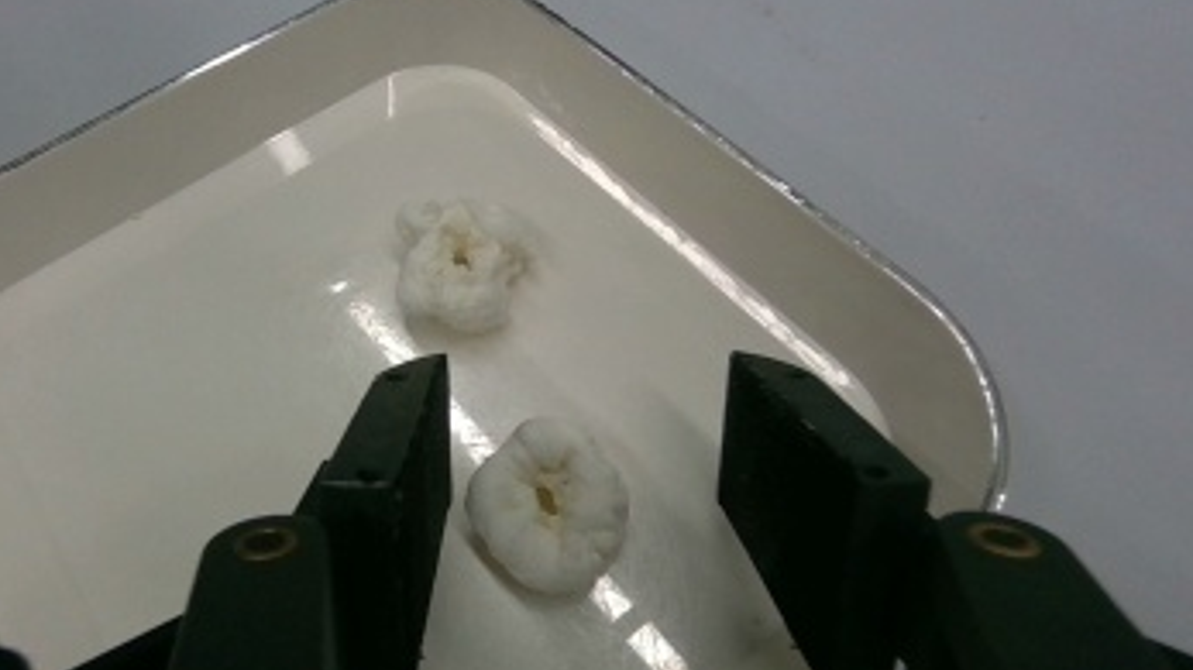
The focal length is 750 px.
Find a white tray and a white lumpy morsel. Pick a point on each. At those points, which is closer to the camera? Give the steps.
White tray: pixel (94, 352), depth ≈ 13.4 cm
White lumpy morsel: pixel (548, 493), depth ≈ 10.5 cm
Depths: 10.5 < 13.4
Closer to the camera: white lumpy morsel
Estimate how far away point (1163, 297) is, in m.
0.131
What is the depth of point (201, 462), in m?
0.122
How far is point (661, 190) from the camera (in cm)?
14.0
